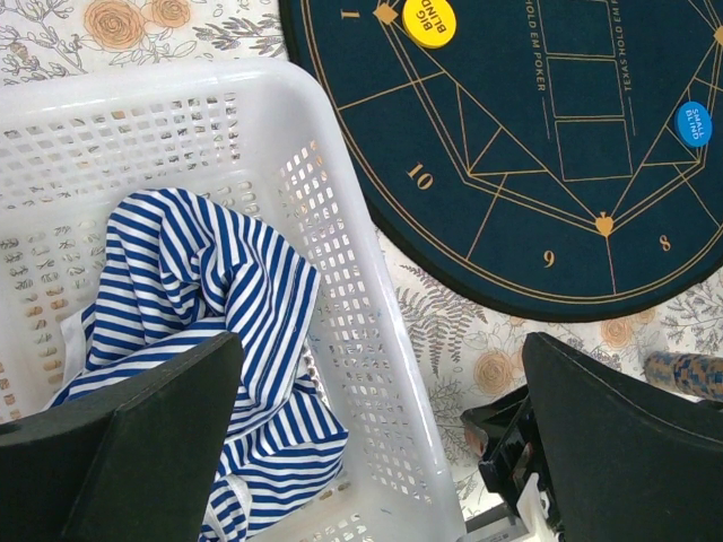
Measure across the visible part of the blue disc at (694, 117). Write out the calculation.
Actual size ≈ 5.1 cm
Edge pixels: (694, 102), (694, 147)
Apparent size = 147 − 102 = 45 px
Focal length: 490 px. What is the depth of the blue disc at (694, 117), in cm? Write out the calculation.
Distance from the camera = focal length × actual size / apparent size = 490 × 5.1 / 45 = 55.5 cm
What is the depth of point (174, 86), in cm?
26.7
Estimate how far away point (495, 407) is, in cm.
39.5
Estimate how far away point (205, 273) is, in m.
0.304
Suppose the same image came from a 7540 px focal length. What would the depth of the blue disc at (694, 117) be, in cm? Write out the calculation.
Distance from the camera = focal length × actual size / apparent size = 7540 × 5.1 / 45 = 854.5 cm
